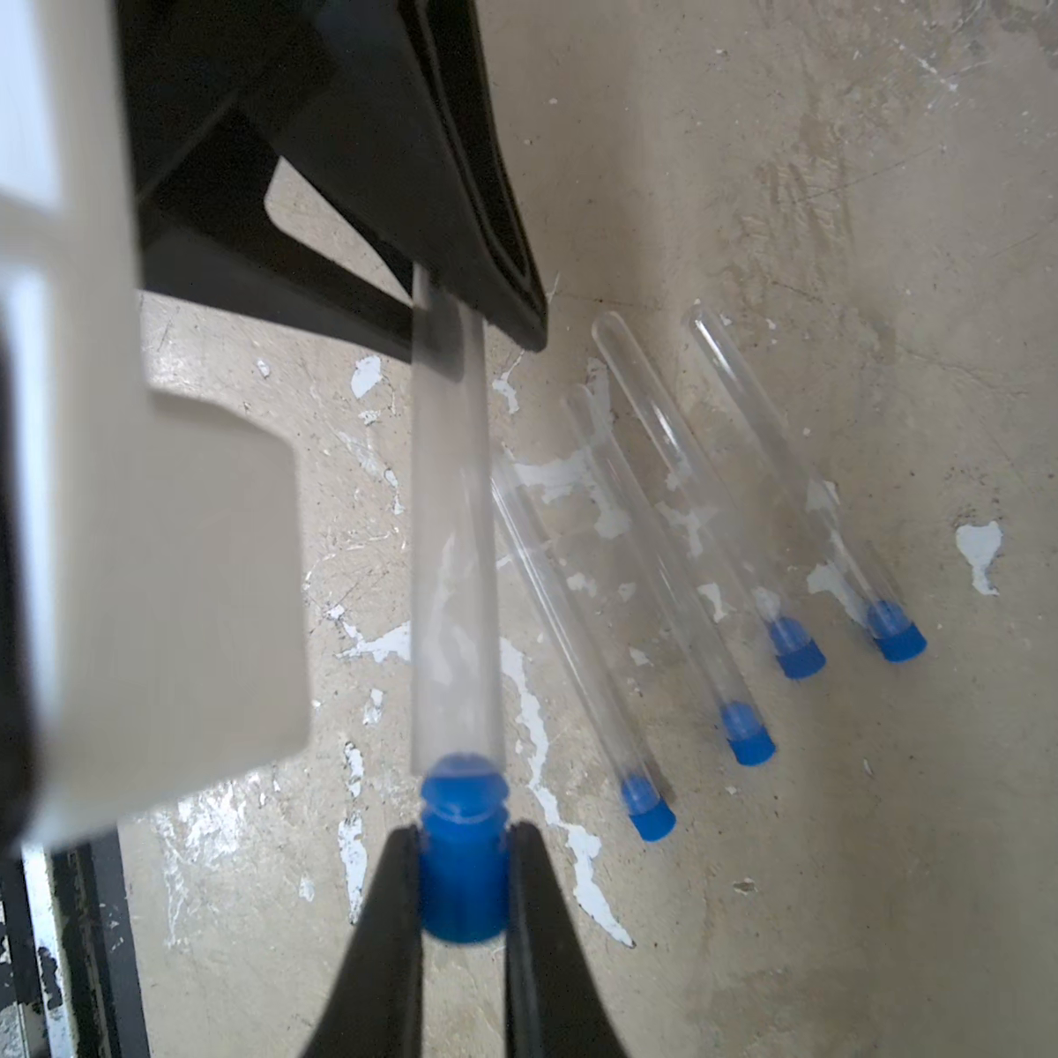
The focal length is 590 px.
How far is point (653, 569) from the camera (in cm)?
25.2
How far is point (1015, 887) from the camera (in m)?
0.254
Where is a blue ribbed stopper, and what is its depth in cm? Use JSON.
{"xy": [463, 901], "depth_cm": 8.5}
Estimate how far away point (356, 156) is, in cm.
8.2
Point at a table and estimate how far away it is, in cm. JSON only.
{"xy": [895, 870], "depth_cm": 25.2}
